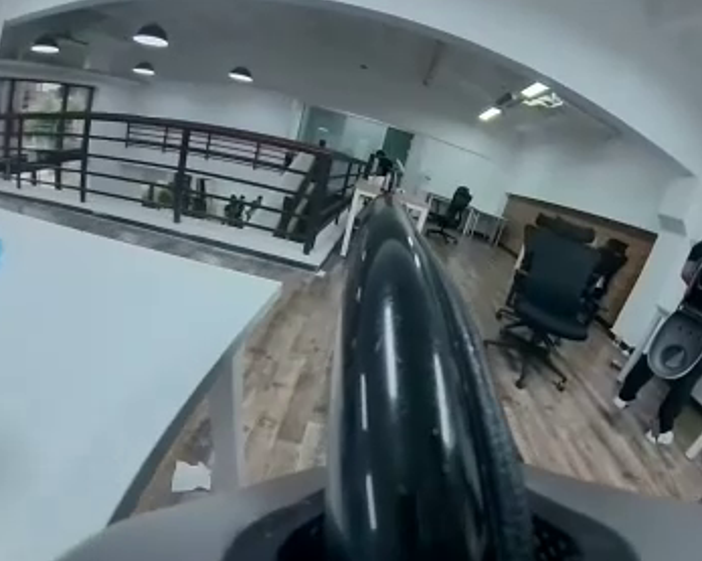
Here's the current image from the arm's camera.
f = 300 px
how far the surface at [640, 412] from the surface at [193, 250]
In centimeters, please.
approximately 388.5 cm
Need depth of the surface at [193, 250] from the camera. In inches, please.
approximately 102.0 in
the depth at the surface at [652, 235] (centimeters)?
approximately 261.2 cm
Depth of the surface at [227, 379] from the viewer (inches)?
approximately 20.5 in
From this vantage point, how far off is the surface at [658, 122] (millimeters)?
approximately 1855 mm
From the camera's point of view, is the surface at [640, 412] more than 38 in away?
yes
